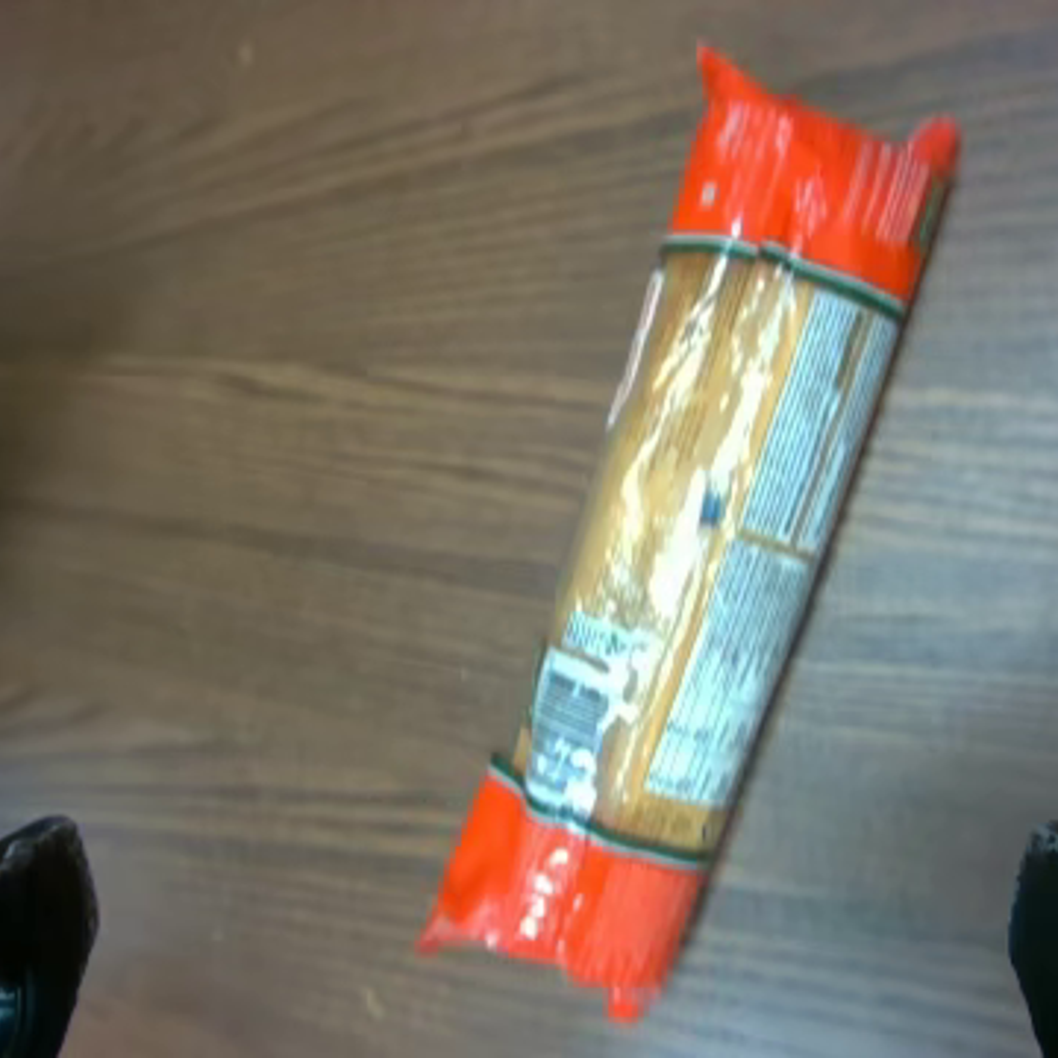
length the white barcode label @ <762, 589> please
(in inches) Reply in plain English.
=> Roughly 3.2 inches at its longest.
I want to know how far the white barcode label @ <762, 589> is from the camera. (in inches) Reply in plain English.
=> Its depth is about 11.4 inches.
